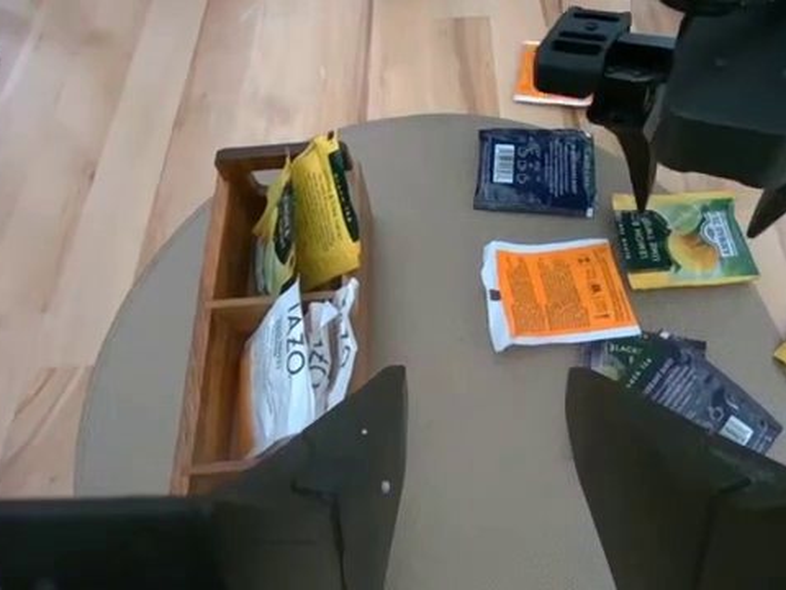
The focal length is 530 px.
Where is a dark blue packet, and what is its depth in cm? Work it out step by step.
Pixel: (536, 179)
Endpoints: (481, 166), (594, 174)
Apparent size = sqrt((594 - 481)**2 + (174 - 166)**2) = 113 px
Actual size ~ 7.2 cm
Distance = focal length * actual size / apparent size = 530 * 7.2 / 113 = 33.8 cm
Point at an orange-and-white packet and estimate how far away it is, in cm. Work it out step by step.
Pixel: (557, 302)
Endpoints: (487, 296), (620, 284)
Apparent size = sqrt((620 - 487)**2 + (296 - 284)**2) = 134 px
Actual size ~ 7.6 cm
Distance = focal length * actual size / apparent size = 530 * 7.6 / 134 = 30.1 cm
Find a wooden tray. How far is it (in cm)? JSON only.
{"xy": [208, 458], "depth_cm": 22.4}
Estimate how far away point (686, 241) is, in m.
0.310
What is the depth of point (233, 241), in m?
0.284
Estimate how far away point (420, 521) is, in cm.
25.2
